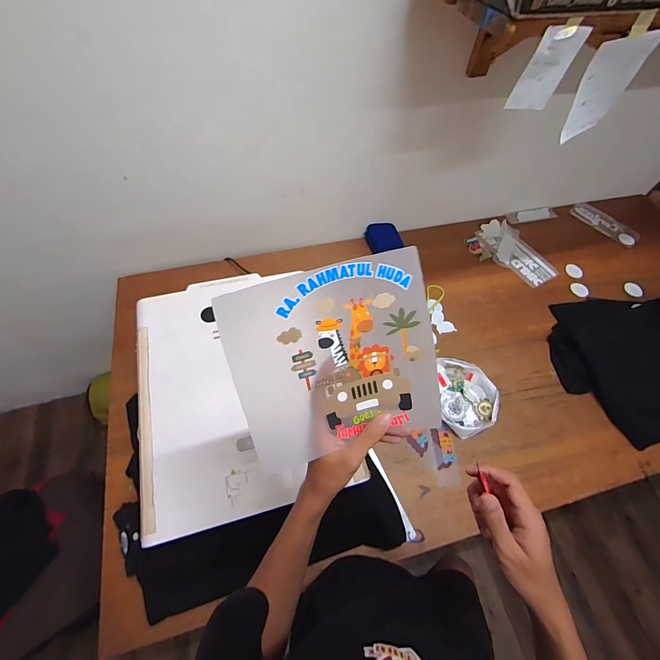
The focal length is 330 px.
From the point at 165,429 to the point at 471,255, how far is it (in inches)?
41.67

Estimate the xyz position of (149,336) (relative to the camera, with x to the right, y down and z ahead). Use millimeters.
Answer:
(-391, 15, 708)

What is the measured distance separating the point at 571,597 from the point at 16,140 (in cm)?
284.0

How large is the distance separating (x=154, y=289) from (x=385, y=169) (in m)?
0.797

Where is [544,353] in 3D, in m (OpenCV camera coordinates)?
(0.627, 0.070, 0.977)

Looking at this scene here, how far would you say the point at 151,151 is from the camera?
33.10 inches

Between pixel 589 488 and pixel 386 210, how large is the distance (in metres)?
0.937

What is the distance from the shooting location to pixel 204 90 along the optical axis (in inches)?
30.03

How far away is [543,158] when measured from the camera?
1175mm

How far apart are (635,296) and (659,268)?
5.67 inches

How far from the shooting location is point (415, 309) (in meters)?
0.347

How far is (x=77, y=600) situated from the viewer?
2.869 feet

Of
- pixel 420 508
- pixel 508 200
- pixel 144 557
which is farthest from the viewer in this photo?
pixel 508 200

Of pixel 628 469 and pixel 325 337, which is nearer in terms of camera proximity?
pixel 325 337

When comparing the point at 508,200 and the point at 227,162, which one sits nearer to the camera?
the point at 227,162

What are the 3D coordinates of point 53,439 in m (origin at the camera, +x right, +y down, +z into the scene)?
(-1.253, 0.499, 1.467)

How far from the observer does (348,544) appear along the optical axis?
2.195 feet

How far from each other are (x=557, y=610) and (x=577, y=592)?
154.7 centimetres

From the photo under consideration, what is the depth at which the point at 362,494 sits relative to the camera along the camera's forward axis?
2.297 feet

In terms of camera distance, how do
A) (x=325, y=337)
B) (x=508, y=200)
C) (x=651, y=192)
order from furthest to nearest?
(x=651, y=192), (x=508, y=200), (x=325, y=337)

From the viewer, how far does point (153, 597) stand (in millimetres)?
594

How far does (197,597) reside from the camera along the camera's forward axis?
618 millimetres

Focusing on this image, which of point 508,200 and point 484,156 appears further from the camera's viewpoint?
point 508,200
